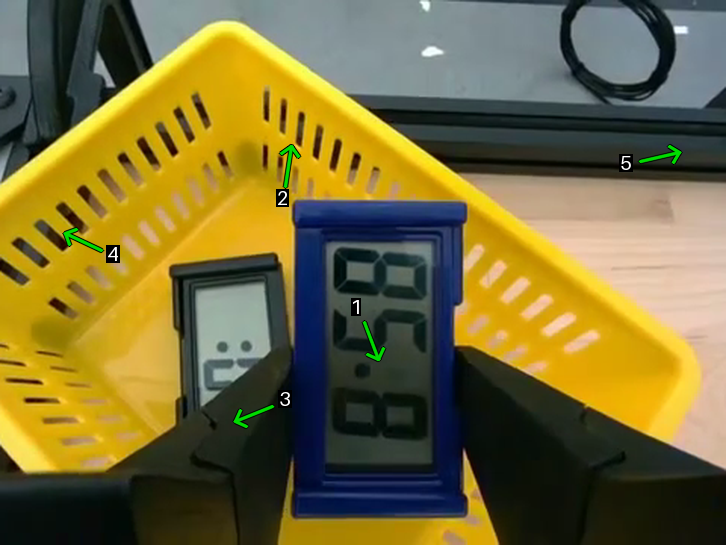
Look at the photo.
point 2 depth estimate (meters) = 0.152
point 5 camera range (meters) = 0.182
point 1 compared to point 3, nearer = point 3
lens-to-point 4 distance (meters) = 0.128
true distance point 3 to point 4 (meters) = 0.092
